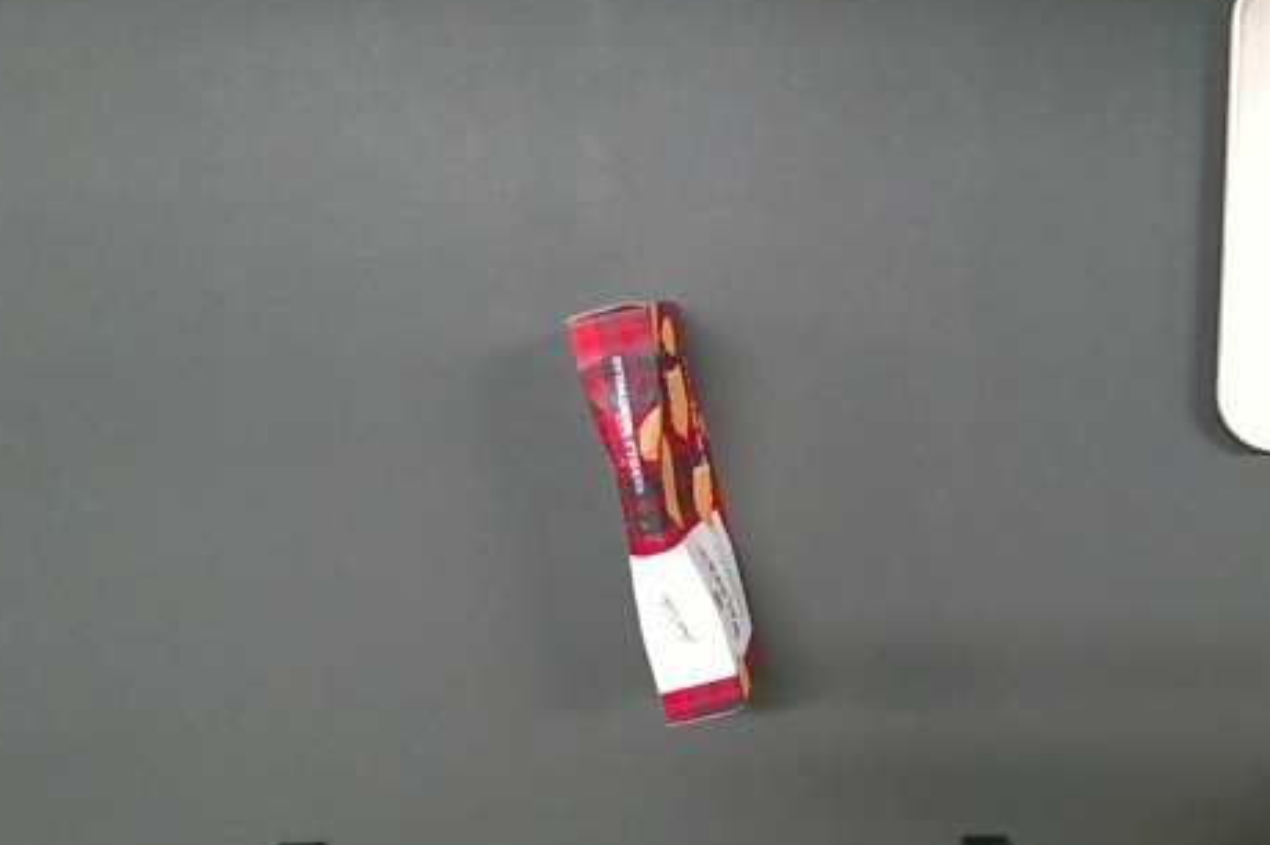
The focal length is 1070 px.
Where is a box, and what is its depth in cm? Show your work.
Pixel: (633, 365)
Edge pixels: (619, 304), (718, 712)
Size in pixels = √((718 - 619)² + (712 - 304)²) = 420 px
Actual size ≈ 21.4 cm
Depth = focal length · actual size / size in pixels = 1070 · 21.4 / 420 = 54.5 cm
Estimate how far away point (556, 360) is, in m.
0.62
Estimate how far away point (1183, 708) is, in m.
0.63
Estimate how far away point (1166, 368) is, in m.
0.60
